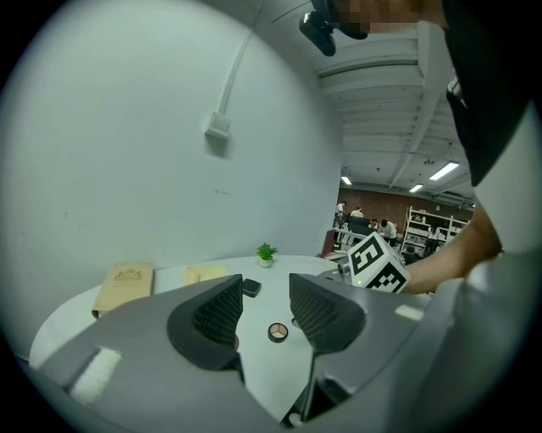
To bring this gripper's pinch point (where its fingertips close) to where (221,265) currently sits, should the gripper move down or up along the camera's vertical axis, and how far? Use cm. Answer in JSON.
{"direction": "down", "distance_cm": 16.5}

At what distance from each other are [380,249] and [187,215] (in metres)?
0.56

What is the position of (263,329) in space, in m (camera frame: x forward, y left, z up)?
(0.260, 0.012, -0.295)

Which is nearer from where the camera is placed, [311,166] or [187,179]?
[187,179]

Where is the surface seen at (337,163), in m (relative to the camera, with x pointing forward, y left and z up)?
(1.700, -1.031, 0.759)

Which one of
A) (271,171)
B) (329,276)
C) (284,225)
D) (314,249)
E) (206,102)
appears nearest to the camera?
(329,276)

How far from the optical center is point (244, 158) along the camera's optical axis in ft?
1.91

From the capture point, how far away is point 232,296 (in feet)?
0.32

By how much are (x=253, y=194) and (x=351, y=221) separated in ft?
12.53

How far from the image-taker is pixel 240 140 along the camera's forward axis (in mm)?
542

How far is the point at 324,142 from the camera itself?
125.1 cm

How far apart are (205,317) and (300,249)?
123.8 centimetres

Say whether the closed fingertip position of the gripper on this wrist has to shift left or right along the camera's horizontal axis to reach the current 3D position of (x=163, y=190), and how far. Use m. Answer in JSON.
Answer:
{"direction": "left", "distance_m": 0.373}

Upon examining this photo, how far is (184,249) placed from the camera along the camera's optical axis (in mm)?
454

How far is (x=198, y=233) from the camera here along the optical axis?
491mm

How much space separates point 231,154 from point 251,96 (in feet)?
1.13

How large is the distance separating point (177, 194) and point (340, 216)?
13.994 feet

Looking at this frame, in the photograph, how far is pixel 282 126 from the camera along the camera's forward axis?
2.371 feet

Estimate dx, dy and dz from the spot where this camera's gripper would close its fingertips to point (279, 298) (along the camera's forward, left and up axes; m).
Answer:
(0.277, -0.028, -0.232)

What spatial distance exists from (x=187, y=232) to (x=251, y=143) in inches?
20.12

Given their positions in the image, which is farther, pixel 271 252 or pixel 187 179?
pixel 271 252

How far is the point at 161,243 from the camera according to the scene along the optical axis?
0.39 meters

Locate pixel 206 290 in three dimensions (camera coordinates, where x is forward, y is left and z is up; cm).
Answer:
(7.7, 4.4, -5.4)

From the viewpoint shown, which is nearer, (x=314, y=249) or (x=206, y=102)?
(x=206, y=102)

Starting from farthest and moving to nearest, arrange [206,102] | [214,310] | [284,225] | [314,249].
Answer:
[314,249], [284,225], [206,102], [214,310]

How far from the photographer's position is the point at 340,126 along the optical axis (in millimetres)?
1648

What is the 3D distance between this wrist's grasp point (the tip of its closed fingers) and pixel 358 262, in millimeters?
138
